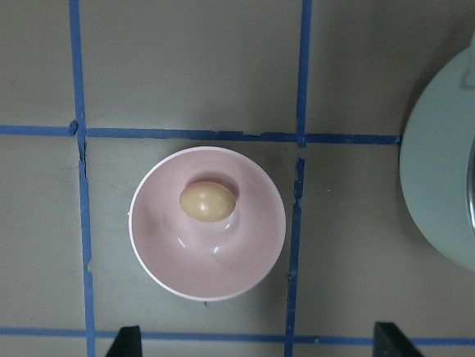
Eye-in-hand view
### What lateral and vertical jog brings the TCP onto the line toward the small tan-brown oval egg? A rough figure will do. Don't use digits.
thirty millimetres to the left and thirty millimetres up

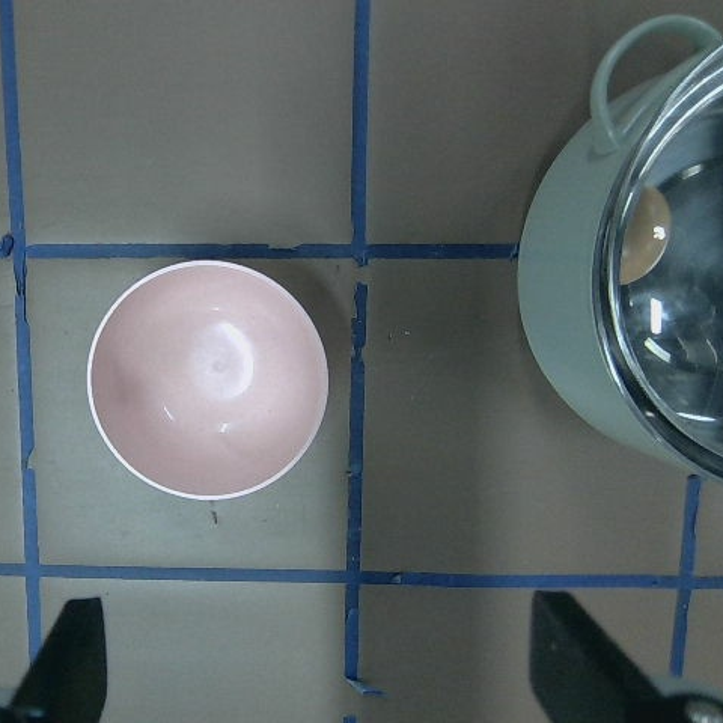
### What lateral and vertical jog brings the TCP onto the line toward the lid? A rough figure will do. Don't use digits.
two hundred forty-four millimetres to the right and one hundred millimetres up

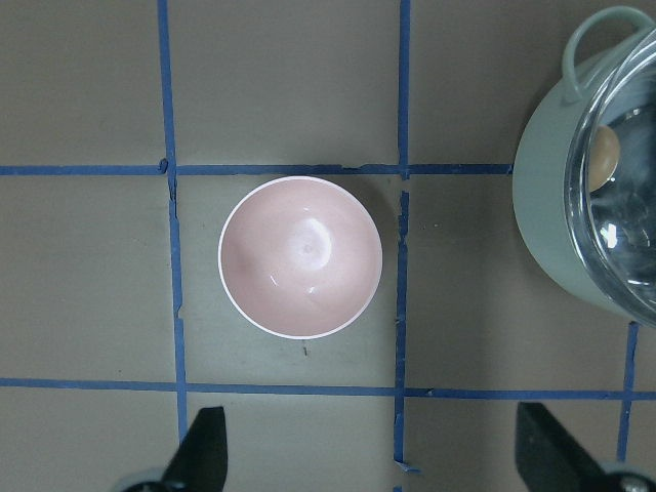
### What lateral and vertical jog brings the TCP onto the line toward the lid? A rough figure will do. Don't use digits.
two hundred twenty-two millimetres to the right and one hundred four millimetres up

